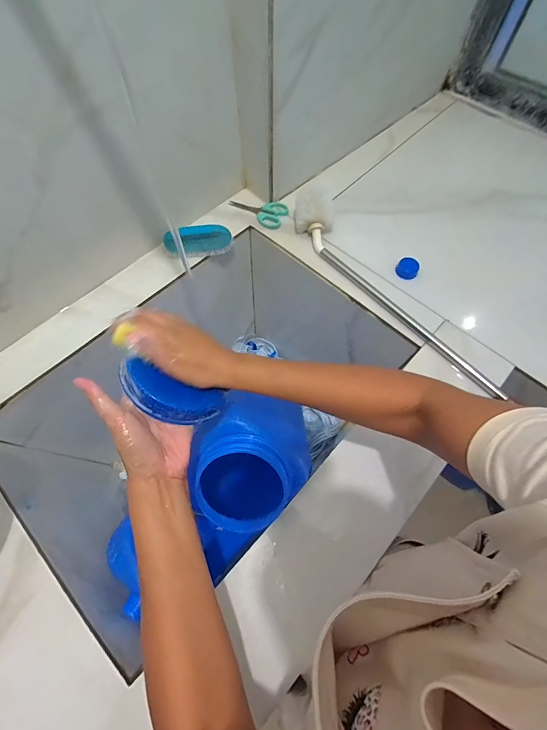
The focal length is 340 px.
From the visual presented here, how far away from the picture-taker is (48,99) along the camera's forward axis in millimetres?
390

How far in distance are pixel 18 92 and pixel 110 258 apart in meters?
0.248

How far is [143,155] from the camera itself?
1.762 ft

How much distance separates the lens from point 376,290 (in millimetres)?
597

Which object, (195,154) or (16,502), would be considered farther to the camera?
(195,154)

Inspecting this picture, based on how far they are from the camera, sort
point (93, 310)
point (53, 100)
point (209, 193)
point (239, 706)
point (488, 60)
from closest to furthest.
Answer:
point (239, 706) < point (53, 100) < point (93, 310) < point (209, 193) < point (488, 60)

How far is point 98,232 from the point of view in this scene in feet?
1.811

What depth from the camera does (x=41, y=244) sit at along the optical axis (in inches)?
19.68

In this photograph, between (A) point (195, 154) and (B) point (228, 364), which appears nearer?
(B) point (228, 364)

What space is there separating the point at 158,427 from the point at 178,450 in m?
0.035

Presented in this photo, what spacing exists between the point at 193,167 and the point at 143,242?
16.2 centimetres

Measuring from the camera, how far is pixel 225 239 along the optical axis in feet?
2.063

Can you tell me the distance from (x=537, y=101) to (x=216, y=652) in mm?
1138

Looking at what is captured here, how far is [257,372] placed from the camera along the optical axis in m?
0.366

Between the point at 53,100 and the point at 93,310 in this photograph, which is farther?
the point at 93,310

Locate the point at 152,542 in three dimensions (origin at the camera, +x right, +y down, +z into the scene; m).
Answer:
(-0.105, 0.155, 0.296)

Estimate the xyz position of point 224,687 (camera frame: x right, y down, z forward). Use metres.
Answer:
(-0.039, 0.259, 0.273)

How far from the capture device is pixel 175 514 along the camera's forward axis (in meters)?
0.317

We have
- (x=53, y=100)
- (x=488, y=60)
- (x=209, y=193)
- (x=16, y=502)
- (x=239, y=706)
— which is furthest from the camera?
(x=488, y=60)

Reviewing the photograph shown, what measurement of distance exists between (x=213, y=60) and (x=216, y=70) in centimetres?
1.2

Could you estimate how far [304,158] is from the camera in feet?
2.214

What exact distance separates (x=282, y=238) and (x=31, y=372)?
1.617 ft

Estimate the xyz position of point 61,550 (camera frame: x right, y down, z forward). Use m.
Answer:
(-0.291, 0.255, 0.466)
